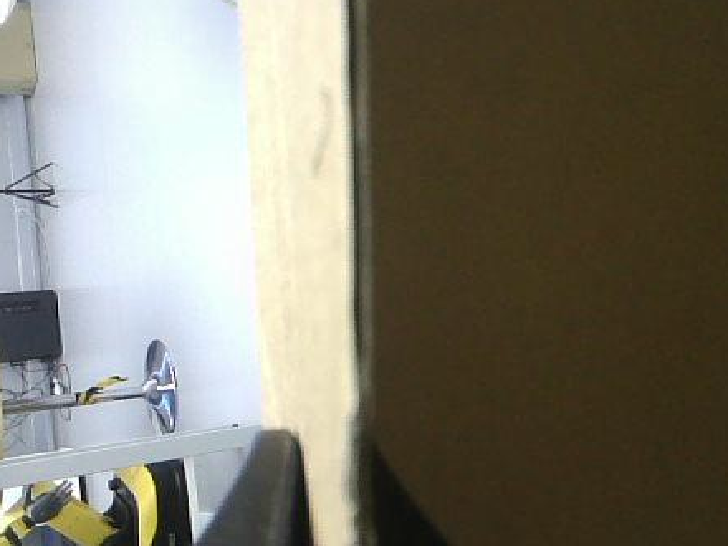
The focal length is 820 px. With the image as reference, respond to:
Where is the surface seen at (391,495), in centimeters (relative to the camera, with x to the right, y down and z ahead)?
(0.3, 2.5, 9.4)

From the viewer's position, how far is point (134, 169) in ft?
9.93

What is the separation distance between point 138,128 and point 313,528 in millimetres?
3037

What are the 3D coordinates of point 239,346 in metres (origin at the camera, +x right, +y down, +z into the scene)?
(-0.367, 0.217, 2.380)

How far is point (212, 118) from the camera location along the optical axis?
2.44m

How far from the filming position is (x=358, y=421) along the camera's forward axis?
0.324ft

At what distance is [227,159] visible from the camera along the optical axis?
7.777 ft

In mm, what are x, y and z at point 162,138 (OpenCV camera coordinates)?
(-691, -465, 2772)

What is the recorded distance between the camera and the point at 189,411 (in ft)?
8.90

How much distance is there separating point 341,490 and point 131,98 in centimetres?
310.6

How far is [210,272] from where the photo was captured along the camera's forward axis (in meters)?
2.51

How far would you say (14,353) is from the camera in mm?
3849

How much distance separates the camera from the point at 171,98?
8.802 feet

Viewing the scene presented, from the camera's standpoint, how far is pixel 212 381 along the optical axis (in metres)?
2.55
